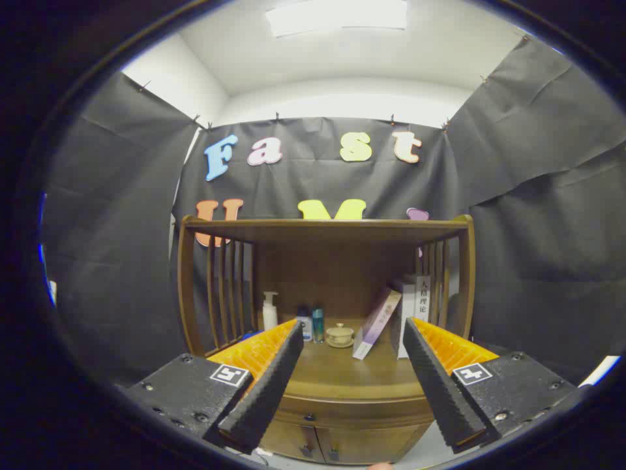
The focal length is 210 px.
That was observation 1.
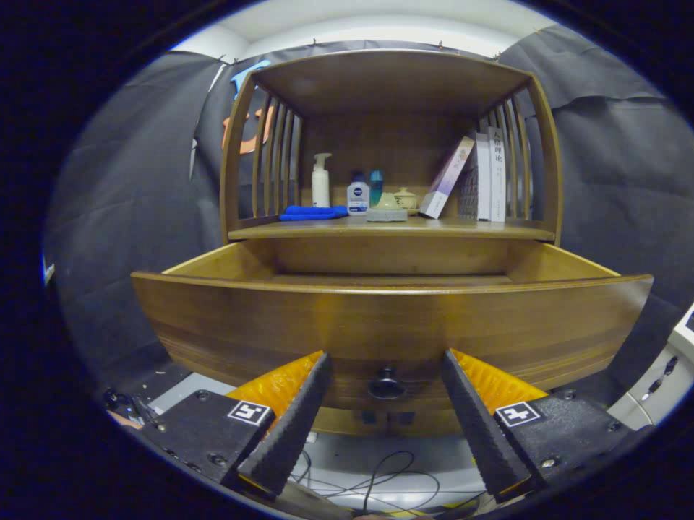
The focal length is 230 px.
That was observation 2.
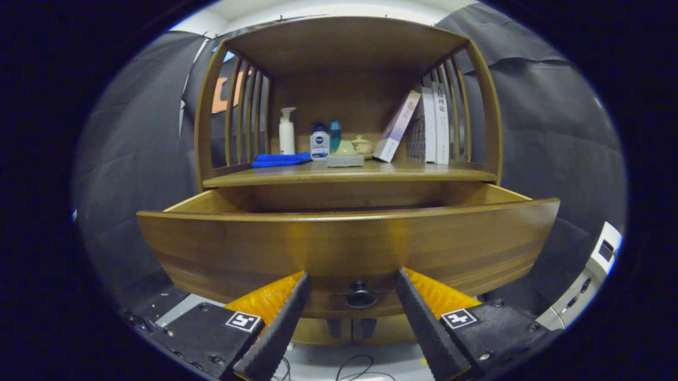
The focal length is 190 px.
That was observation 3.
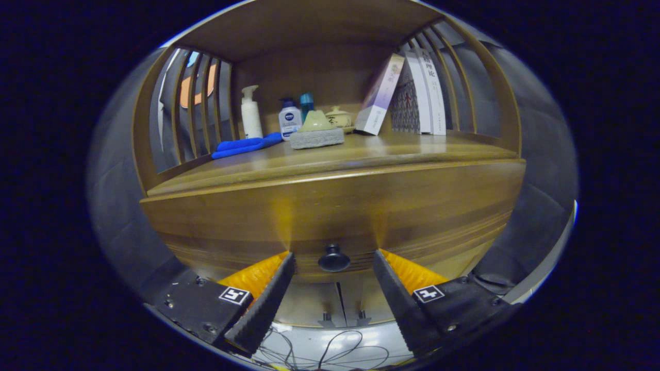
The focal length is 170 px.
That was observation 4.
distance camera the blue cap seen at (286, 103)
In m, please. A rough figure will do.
0.37
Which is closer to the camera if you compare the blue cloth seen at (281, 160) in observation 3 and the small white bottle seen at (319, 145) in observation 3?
blue cloth
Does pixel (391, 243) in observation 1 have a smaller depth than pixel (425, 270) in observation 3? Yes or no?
No.
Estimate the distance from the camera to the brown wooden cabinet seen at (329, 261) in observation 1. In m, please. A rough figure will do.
0.65
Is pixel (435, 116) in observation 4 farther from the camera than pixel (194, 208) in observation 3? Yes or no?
Yes.
